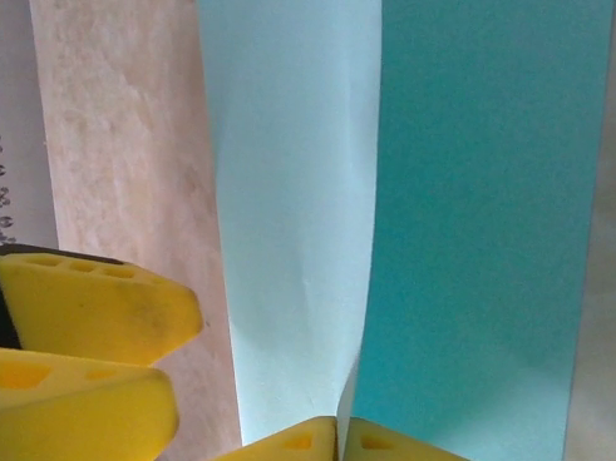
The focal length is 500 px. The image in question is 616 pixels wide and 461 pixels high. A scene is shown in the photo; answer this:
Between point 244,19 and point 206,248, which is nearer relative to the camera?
point 244,19

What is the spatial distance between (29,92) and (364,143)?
1.796 feet

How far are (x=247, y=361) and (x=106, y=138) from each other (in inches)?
8.28

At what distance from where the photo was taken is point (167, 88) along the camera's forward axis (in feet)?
0.806

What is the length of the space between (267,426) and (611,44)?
0.182 m

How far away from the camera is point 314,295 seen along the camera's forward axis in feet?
0.536

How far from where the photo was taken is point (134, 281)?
0.161m

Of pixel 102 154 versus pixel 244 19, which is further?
pixel 102 154

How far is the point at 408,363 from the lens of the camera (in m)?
0.130

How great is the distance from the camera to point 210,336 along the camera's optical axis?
0.245 metres

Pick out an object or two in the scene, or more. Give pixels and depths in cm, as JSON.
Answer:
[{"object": "sheet", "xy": [484, 199], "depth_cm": 10.6}]

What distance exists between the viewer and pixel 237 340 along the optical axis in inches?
8.61

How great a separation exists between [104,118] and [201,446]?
0.222m

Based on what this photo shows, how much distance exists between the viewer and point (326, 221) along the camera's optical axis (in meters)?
0.153

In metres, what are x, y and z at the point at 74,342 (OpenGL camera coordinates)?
(-0.075, -0.036, -0.160)

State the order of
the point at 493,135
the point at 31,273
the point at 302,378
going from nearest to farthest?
the point at 493,135, the point at 31,273, the point at 302,378

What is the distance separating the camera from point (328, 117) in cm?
14.8

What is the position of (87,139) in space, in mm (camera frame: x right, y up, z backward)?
(-168, 69, -388)
